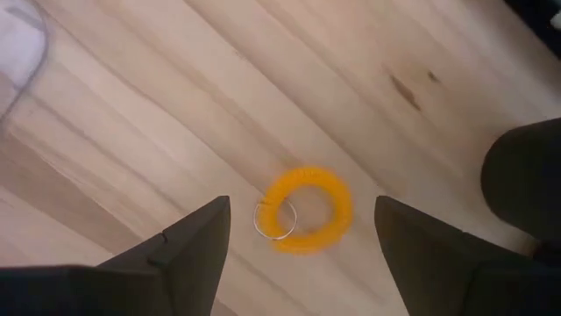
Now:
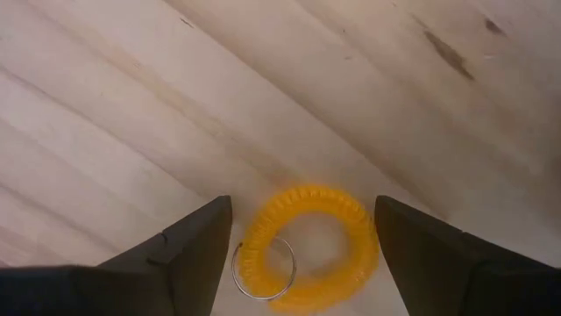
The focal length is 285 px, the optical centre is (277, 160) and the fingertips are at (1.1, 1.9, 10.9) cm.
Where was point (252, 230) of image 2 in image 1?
[267, 192]
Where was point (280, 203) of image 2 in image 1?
[288, 177]
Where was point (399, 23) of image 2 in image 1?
[373, 68]
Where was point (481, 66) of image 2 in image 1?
[426, 102]
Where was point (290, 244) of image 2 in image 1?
[293, 205]
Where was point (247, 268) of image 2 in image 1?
[263, 217]
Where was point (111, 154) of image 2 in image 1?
[176, 134]
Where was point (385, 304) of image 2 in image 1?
[354, 253]
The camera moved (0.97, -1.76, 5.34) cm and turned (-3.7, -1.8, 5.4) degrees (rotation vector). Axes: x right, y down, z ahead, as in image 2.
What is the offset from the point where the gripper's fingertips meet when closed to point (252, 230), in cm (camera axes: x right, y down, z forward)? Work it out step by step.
In image 1: (267, 192)
Lens distortion: small
Corrected for the turn = (267, 192) rotated by (3.7, 1.8, -5.4) degrees = (278, 174)
Disparity in y = 174 - 230 = -56 px
Pixels from centre = 174 - 160 = 14 px
Depth = (focal length × move down - pixels from centre × move ahead) / disparity = (285 × (-1.76) - 14 × 5.34) / (-56) = (-501.6 - 74.76) / (-56) = -576.36 / (-56) = 10.3 cm
Right of the camera = (x - centre x) × depth / focal length = (252 - 277) × 10.3 / 285 = -0.9 cm
Down from the camera = (y - centre y) × depth / focal length = (230 - 160) × 10.3 / 285 = 2.5 cm
From the fingertips = (right, down, depth) - fingertips = (-0.9, 2.5, 10.3) - (1.1, 1.9, 10.9) = (-2.0, 0.6, -0.6) cm
Between the fingers? yes
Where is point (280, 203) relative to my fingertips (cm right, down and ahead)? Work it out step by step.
In image 1: (288, 177)
Lens distortion: small
Corrected for the turn = (288, 177) rotated by (3.7, 1.8, -5.4) degrees = (298, 157)
Disparity in y = 157 - 203 = -46 px
Pixels from centre = 157 - 160 = -3 px
Depth = (focal length × move down - pixels from centre × move ahead) / disparity = (285 × (-1.76) - (-3) × 5.34) / (-46) = (-501.6 - (-16.02)) / (-46) = -485.58 / (-46) = 10.6 cm
Right of the camera = (x - centre x) × depth / focal length = (280 - 277) × 10.6 / 285 = 0.1 cm
Down from the camera = (y - centre y) × depth / focal length = (203 - 160) × 10.6 / 285 = 1.6 cm
From the fingertips = (right, down, depth) - fingertips = (0.1, 1.6, 10.6) - (1.1, 1.9, 10.9) = (-1.0, -0.3, -0.3) cm
Between the fingers? yes
